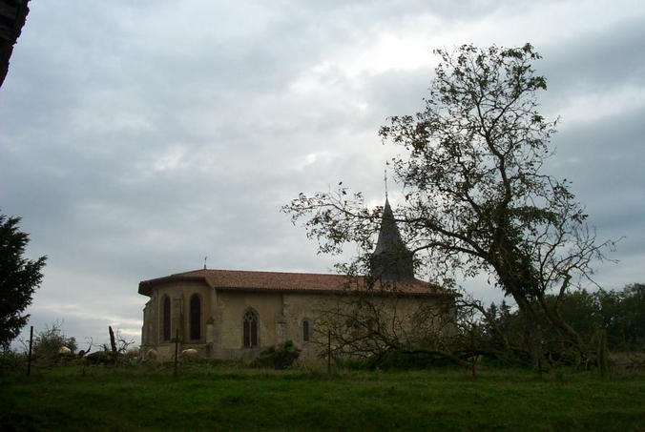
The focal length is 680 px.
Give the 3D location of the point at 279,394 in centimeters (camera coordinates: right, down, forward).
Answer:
(-98, 404, 1549)

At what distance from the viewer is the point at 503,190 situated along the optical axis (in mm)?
22328

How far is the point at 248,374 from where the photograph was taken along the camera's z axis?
18188mm

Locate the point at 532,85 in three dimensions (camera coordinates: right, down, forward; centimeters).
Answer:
(691, -429, 2247)

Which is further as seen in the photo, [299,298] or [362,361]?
[299,298]

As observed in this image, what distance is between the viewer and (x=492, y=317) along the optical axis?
22.2 meters

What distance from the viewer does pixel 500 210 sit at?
72.2ft

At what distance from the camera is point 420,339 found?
2223 cm

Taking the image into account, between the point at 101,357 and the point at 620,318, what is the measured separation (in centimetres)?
4452

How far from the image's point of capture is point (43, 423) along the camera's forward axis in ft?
38.5

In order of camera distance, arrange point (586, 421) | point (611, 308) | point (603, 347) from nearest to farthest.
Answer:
point (586, 421) → point (603, 347) → point (611, 308)

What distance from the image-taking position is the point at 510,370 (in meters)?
20.8

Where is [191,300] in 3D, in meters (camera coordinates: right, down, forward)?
(-7.18, 4.65, 37.47)

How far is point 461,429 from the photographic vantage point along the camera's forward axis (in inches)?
515

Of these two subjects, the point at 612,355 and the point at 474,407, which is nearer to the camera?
the point at 474,407

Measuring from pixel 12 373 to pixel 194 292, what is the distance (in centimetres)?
2004

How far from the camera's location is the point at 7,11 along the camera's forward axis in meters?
7.04

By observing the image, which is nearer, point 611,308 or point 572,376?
point 572,376

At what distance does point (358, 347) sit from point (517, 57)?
429 inches

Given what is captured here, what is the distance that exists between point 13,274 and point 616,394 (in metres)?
17.1

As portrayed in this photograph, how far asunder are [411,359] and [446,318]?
2.09 m

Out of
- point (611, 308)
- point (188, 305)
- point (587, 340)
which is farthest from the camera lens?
point (611, 308)

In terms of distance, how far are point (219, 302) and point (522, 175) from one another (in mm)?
19773
